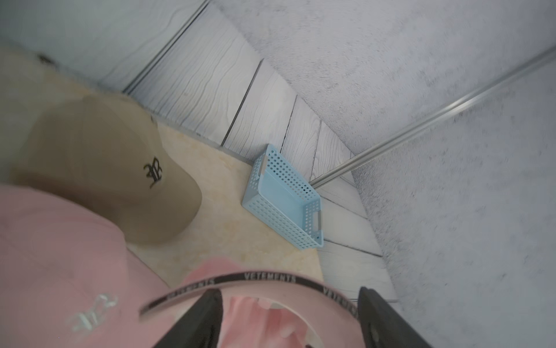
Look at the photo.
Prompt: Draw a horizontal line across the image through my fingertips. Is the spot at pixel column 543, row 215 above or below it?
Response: In the image, the spot at pixel column 543, row 215 is above the fingertips.

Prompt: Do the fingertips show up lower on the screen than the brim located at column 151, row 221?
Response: Yes.

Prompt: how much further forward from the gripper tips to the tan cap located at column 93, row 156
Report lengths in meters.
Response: 0.163m more.

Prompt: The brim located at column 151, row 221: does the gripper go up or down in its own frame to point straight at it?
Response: Move down.

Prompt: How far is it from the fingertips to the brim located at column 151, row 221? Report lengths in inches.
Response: 12.4in from the fingertips.

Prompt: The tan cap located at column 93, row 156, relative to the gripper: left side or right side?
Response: Going by the photo, left.

